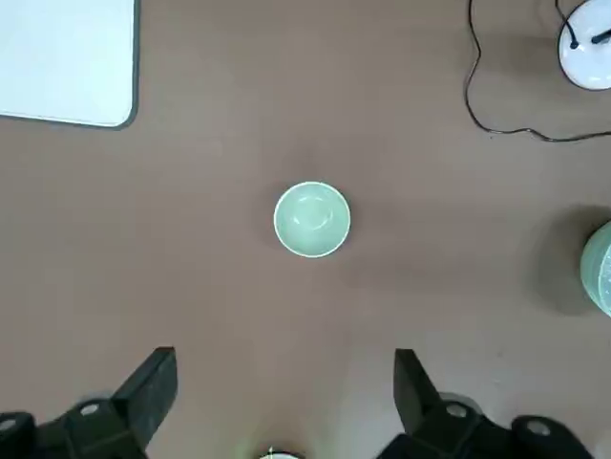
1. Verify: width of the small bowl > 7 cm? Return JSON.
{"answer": true}
